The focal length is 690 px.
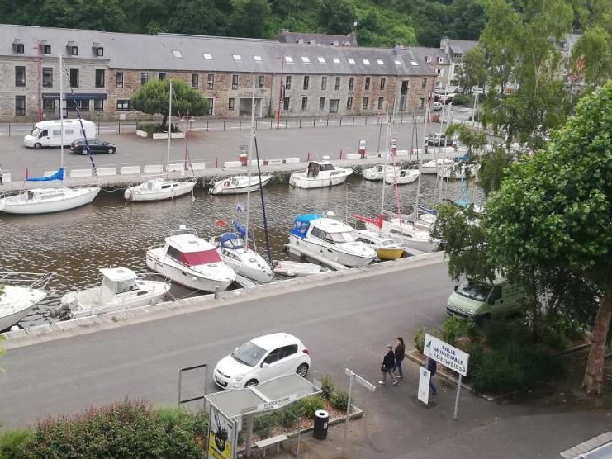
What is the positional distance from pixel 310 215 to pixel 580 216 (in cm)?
2090

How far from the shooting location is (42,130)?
44981mm

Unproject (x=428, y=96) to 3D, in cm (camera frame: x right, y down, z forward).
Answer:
(1227, -1349, 7021)

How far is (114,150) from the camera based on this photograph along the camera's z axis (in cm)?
4629

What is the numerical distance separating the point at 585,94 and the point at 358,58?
56.7m

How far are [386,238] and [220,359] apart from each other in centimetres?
1659

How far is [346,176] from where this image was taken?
154 ft

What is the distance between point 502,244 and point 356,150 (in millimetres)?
39192

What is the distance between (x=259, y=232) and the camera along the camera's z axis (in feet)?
116

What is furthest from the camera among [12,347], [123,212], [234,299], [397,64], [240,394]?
[397,64]

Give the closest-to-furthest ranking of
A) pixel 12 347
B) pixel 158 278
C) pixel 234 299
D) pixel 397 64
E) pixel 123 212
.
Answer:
pixel 12 347
pixel 234 299
pixel 158 278
pixel 123 212
pixel 397 64

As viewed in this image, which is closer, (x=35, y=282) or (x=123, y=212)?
(x=35, y=282)

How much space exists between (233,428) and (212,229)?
2223 cm

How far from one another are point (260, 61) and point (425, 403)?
53579mm

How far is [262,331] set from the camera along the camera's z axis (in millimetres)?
19888

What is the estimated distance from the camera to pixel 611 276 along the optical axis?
1589cm

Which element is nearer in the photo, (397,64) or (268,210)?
(268,210)

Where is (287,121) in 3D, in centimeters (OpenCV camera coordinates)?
(-188, -1052, 6703)

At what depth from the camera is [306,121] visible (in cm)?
6771

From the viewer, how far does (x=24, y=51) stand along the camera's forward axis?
173ft

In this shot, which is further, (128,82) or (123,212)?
(128,82)

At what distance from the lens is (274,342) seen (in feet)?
55.8

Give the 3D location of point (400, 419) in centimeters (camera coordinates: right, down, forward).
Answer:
(213, 429, 1599)
